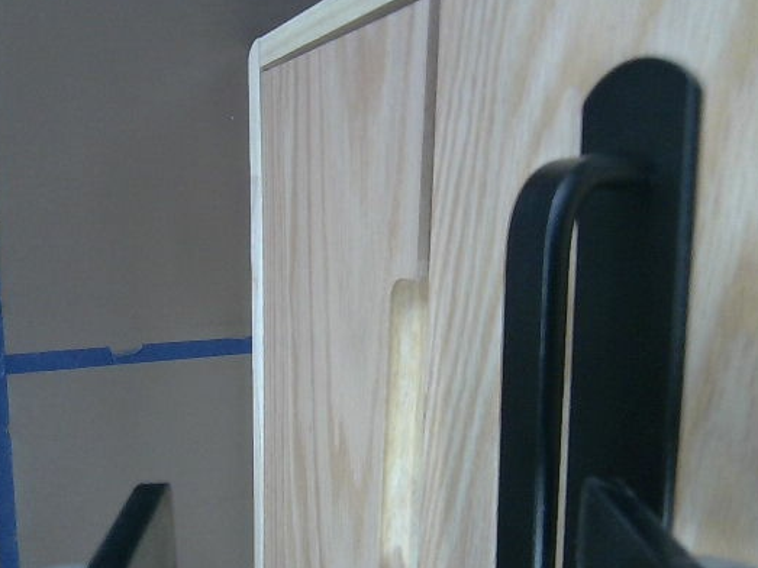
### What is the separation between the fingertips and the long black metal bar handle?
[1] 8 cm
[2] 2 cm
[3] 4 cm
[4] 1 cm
[1] 8 cm

